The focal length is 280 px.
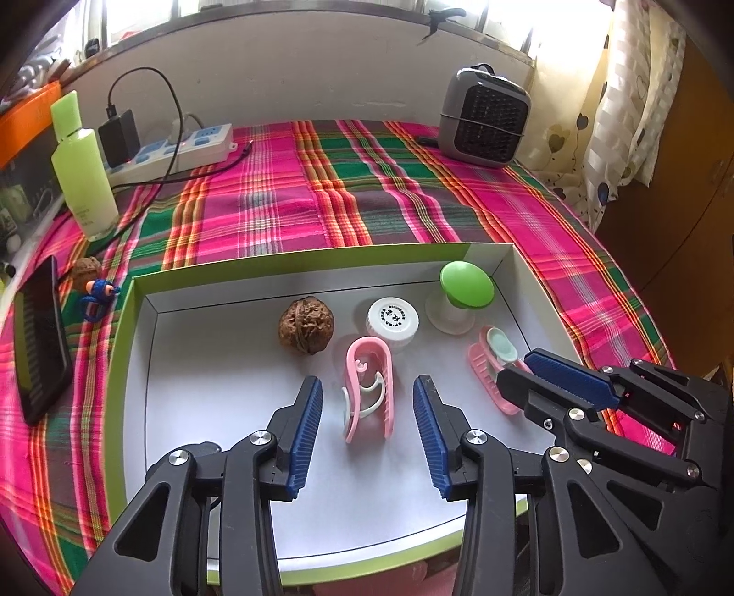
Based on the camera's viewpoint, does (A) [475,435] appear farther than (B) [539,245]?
No

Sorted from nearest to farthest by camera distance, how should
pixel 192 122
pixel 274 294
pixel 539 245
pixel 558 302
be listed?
pixel 274 294
pixel 558 302
pixel 539 245
pixel 192 122

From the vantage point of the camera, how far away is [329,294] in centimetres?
16.9

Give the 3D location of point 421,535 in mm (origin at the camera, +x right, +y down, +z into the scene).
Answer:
(25, 103, 99)

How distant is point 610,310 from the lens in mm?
208

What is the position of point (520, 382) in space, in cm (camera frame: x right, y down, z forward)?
(7.2, 3.3, 11.6)

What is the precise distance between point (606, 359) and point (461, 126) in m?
0.299

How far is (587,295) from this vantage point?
215 mm

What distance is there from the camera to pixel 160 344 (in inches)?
5.26

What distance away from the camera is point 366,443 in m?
0.125

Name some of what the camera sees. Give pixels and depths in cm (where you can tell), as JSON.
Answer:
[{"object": "power strip", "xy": [183, 147], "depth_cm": 23.3}, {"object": "white jar lid", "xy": [393, 319], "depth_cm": 14.3}, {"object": "pink clip", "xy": [369, 388], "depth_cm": 12.5}, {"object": "blue-orange trinket", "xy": [98, 296]}, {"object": "green-topped knob", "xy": [465, 285], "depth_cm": 14.8}, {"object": "walnut", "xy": [306, 324], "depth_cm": 13.1}]

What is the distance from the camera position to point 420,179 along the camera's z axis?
0.274 metres

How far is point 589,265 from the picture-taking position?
243 mm

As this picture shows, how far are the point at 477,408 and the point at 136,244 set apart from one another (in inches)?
11.04

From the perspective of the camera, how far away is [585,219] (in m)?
0.471

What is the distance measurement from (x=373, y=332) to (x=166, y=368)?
118mm

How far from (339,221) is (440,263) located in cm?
8.9

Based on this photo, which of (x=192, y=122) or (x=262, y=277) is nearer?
(x=262, y=277)
